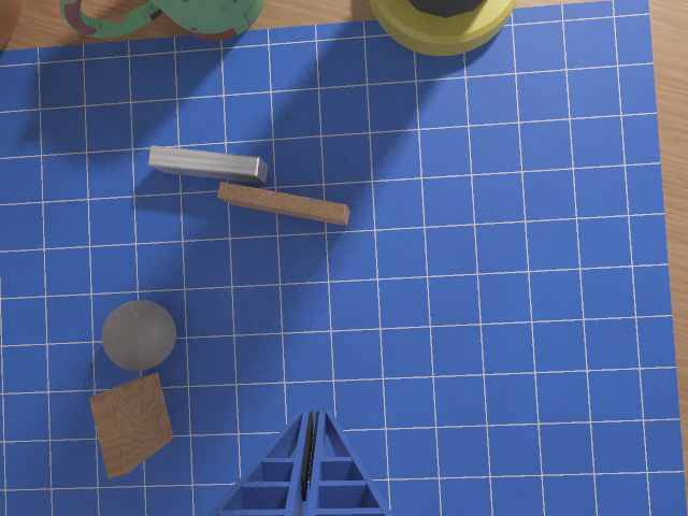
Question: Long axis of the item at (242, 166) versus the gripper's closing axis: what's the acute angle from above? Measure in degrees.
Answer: around 8 degrees

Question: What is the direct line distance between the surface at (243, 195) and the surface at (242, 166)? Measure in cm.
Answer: around 1.9 centimeters

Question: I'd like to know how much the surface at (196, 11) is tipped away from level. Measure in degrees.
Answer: around 86 degrees

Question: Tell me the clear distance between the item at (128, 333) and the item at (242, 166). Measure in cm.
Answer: around 7.7 centimeters

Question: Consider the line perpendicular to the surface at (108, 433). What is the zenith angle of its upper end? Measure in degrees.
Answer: around 0 degrees

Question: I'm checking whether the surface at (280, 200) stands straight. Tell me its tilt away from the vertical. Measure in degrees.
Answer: around 90 degrees

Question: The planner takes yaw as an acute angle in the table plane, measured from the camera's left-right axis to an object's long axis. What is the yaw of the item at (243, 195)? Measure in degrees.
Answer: around 11 degrees

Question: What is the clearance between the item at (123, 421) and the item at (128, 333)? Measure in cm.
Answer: around 0.4 centimeters

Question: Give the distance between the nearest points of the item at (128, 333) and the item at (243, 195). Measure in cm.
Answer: around 7.1 centimeters

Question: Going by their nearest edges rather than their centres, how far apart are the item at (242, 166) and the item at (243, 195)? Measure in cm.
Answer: around 0.6 centimeters

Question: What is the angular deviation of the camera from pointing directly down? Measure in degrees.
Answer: around 4 degrees

